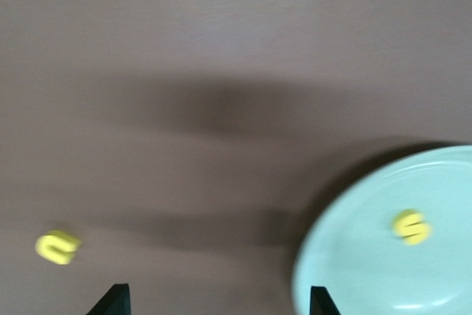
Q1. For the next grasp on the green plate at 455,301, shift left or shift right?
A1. right

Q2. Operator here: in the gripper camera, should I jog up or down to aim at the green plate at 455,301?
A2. down

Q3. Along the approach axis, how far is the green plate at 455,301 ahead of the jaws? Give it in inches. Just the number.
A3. 3.0

